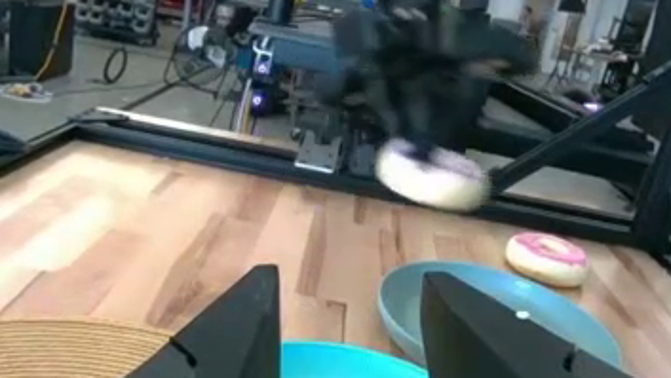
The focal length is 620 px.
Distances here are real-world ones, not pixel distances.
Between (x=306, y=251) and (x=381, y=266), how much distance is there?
0.198 feet

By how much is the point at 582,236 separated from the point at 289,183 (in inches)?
12.38

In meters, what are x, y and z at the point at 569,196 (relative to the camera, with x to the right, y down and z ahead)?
(0.275, 0.009, 0.740)

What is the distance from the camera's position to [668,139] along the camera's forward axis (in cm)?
65.6

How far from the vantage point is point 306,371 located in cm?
34.4

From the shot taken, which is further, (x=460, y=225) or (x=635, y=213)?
(x=635, y=213)

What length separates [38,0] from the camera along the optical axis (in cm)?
337.8

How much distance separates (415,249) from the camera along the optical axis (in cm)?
53.4

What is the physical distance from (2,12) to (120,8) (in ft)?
2.70

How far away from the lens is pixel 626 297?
0.54 metres

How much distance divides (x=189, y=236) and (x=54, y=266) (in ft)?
0.35

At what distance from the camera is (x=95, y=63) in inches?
147.30

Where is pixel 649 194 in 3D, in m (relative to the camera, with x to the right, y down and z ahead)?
(0.335, 0.006, 0.673)

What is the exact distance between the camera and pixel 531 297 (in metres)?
0.48

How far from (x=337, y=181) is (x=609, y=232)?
29.0 centimetres

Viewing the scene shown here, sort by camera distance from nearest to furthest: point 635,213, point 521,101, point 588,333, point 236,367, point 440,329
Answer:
point 236,367
point 440,329
point 588,333
point 635,213
point 521,101

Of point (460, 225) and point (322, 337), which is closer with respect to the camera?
point (322, 337)

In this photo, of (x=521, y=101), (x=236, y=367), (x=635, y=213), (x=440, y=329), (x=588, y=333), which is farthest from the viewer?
(x=521, y=101)

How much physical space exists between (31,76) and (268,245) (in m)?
3.43

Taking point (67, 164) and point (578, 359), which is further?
point (67, 164)

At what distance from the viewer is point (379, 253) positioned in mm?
511

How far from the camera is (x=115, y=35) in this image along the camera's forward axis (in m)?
4.03

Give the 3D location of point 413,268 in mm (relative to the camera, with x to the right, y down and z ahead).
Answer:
(58, 60, 469)
